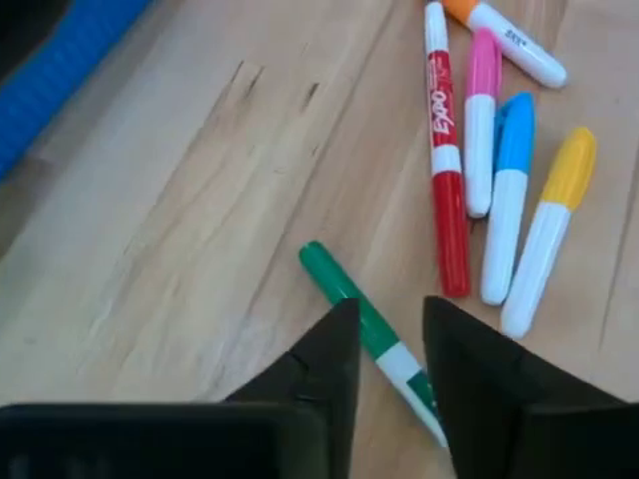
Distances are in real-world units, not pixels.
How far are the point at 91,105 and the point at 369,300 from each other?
0.150 metres

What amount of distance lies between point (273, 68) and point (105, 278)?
113mm

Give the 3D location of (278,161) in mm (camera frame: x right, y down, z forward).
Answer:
(-16, -32, 179)

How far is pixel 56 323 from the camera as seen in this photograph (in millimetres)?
163

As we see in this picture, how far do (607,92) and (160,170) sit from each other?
0.193 metres

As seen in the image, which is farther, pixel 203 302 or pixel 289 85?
pixel 289 85

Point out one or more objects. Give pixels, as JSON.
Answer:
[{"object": "green marker", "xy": [366, 323]}]

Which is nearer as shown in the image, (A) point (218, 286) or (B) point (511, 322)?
(B) point (511, 322)

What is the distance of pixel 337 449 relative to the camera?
66 millimetres

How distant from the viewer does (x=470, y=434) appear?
73 millimetres

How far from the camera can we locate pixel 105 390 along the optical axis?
0.502 ft

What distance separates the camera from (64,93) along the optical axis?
0.638ft

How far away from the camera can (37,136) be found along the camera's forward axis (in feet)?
0.640

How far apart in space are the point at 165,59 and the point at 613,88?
200 millimetres

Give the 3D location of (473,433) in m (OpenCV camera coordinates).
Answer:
(0.027, 0.034, 0.072)

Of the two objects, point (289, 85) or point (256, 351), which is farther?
point (289, 85)

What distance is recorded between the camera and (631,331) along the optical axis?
14.0 cm

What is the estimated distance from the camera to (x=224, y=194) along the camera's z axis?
17.6cm
